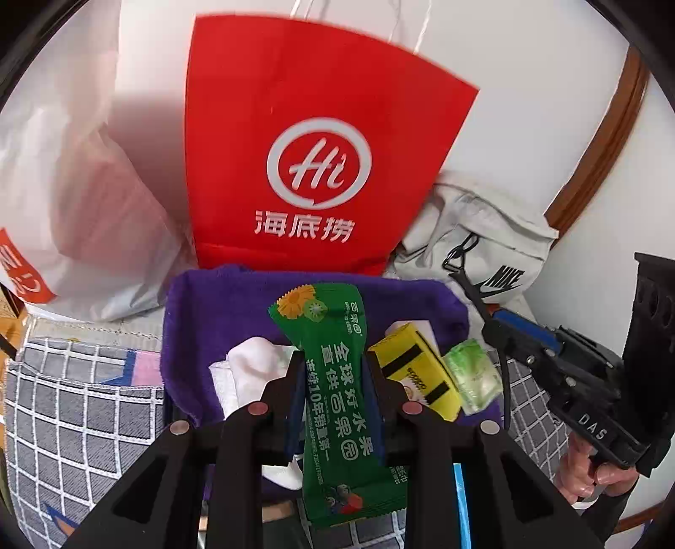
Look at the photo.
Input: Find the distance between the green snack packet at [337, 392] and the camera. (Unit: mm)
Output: I'd say 111 mm.
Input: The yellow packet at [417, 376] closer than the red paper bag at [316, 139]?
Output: no
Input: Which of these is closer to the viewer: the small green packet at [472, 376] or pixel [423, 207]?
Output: The small green packet at [472, 376] sits closer.
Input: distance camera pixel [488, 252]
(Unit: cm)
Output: Pixel [488, 252] sits about 30.8 cm away.
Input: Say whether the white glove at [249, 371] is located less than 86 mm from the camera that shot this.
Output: no
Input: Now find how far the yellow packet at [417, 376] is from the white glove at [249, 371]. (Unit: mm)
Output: Straight line: 155 mm.
